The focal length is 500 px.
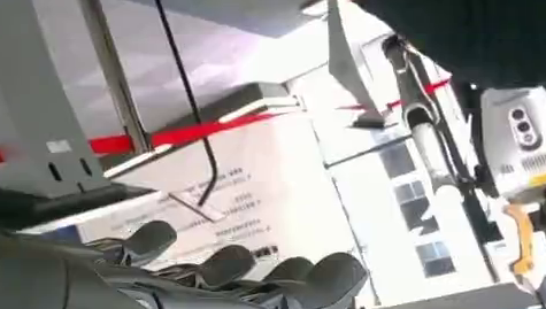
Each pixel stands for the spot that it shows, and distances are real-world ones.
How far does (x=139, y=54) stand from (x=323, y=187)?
298.4 centimetres

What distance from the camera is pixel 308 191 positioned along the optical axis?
5.29m

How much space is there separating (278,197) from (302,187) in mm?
386

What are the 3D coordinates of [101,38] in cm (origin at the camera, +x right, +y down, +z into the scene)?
(-51.8, -35.1, 145.0)

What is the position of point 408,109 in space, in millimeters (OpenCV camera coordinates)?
(452, -153, 1750)

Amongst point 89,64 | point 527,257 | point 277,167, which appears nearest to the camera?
point 527,257

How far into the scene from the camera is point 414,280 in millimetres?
5380

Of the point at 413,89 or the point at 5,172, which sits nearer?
the point at 5,172

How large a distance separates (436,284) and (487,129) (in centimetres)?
405.9

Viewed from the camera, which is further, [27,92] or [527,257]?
[527,257]

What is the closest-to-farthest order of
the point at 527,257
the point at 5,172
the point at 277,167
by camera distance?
the point at 5,172, the point at 527,257, the point at 277,167

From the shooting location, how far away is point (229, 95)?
5024 mm

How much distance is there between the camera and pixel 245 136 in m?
4.98

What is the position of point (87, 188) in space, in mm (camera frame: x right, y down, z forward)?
(-434, 81, 1122)

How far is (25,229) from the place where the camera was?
92.3 cm

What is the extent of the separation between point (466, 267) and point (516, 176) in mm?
3953

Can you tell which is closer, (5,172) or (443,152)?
(5,172)

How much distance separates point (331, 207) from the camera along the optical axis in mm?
5549

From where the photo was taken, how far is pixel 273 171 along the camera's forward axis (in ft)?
16.25

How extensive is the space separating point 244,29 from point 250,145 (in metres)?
1.78

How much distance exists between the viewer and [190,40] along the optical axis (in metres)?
3.18

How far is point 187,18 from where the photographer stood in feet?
9.27

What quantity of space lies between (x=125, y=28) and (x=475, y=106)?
5.932 ft
